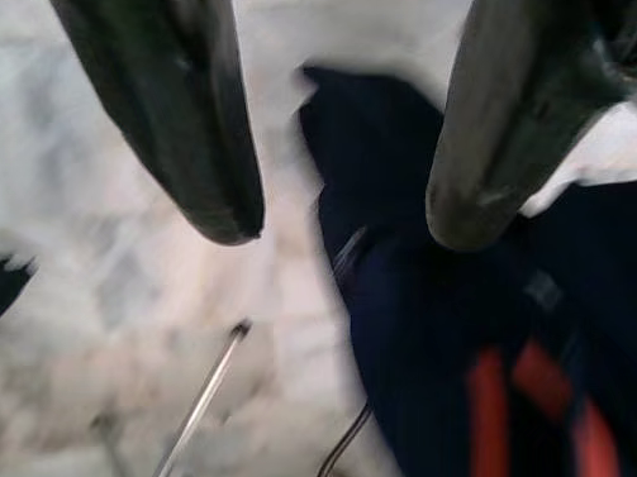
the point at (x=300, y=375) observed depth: 1112 mm
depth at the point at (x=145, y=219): 877 mm
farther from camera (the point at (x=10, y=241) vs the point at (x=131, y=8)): the point at (x=10, y=241)
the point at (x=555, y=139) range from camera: 70 mm
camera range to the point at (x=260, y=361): 1076 mm
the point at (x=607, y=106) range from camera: 71 mm
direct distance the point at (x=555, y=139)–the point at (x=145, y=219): 874 mm
